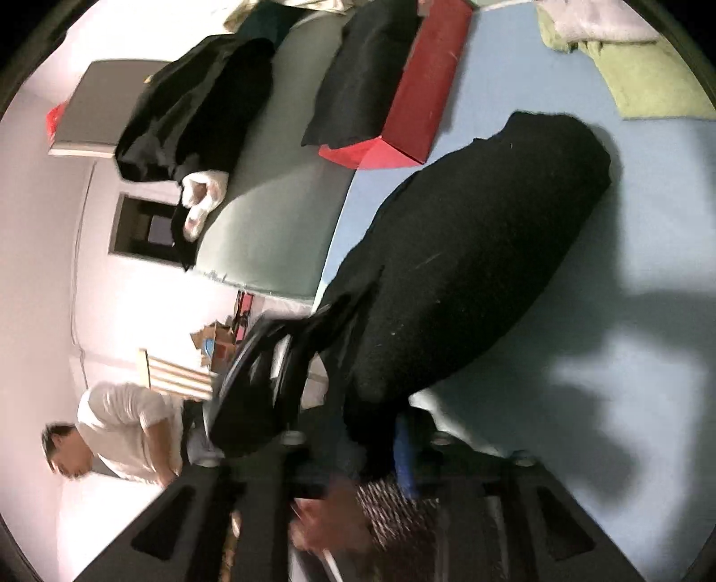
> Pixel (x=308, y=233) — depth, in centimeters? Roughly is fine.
48cm
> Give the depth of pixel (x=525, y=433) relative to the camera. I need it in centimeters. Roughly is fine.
16cm
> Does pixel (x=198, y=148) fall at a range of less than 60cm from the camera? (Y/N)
Y
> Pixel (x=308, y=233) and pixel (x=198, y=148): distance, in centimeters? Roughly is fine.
25cm
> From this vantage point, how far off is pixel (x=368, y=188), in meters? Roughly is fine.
0.41m
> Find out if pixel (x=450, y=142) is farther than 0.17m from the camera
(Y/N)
Y
